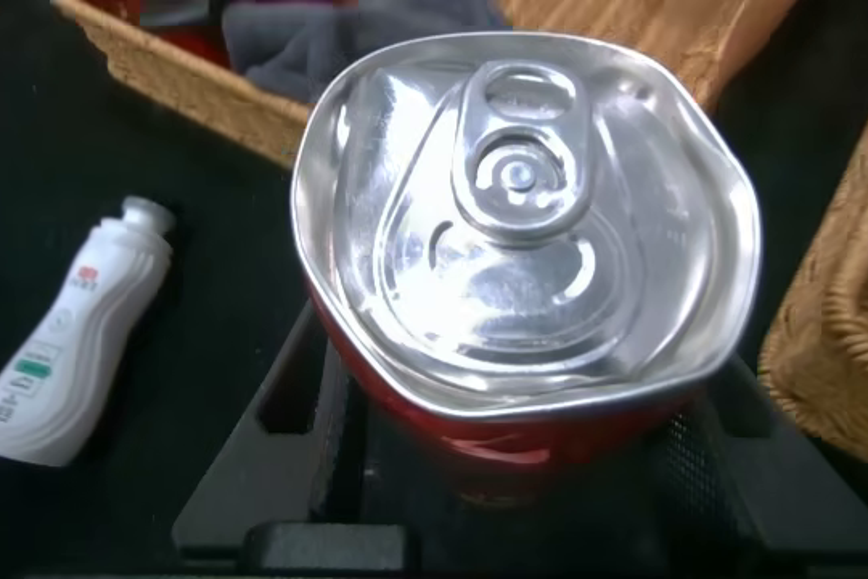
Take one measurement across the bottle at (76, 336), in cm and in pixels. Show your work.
Real span ≈ 13.6 cm
Opposite edges: (15, 459), (145, 200)
Apparent span = √((145 - 15)² + (459 - 200)²) = 290 px
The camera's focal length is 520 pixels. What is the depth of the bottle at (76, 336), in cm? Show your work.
Distance from the camera = focal length × real span / apparent span = 520 × 13.6 / 290 = 24.4 cm
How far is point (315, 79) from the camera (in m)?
0.250
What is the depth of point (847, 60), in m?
0.290
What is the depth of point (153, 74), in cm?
32.7
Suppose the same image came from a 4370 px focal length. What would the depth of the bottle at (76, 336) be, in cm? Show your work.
Distance from the camera = focal length × real span / apparent span = 4370 × 13.6 / 290 = 204.9 cm
